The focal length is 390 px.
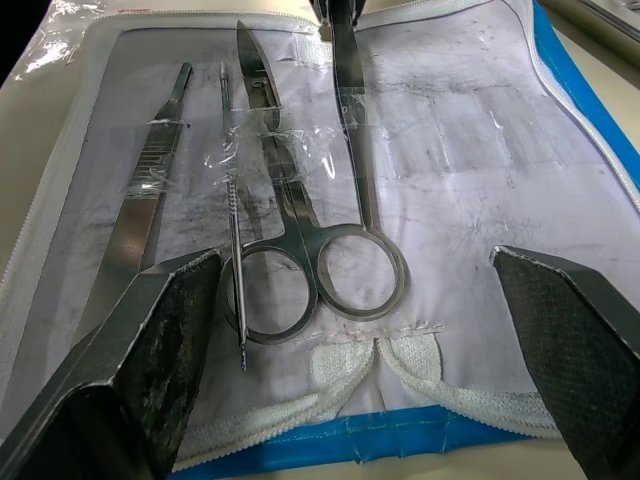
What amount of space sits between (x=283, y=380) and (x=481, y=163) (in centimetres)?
8.3

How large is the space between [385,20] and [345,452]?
0.159 m

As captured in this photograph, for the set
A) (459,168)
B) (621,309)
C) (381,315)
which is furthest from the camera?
(459,168)

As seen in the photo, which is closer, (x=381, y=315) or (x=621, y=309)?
(x=621, y=309)

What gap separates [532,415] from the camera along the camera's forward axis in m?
0.076

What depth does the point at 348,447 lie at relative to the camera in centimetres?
7.6

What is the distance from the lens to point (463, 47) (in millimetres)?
147

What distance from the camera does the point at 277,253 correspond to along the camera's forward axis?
0.102 metres

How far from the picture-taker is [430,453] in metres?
0.076

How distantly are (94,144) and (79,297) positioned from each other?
0.055m

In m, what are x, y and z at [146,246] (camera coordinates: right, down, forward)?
(-0.045, 0.002, 0.102)

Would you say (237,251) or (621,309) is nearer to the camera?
(621,309)

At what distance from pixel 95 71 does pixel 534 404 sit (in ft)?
0.573

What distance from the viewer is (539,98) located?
13.1cm

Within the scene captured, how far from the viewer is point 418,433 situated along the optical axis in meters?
0.077

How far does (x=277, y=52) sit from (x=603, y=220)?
0.405 ft

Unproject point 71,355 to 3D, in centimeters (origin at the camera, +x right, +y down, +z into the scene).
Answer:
(-4.0, 1.9, 6.2)

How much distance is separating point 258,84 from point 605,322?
4.84 inches

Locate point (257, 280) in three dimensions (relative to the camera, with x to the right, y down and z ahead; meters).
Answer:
(-0.015, 0.011, 0.098)

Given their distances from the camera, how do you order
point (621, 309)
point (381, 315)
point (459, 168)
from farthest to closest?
point (459, 168), point (381, 315), point (621, 309)

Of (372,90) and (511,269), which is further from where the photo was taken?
(372,90)

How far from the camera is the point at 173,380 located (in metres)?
0.070

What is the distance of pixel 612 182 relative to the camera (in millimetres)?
106
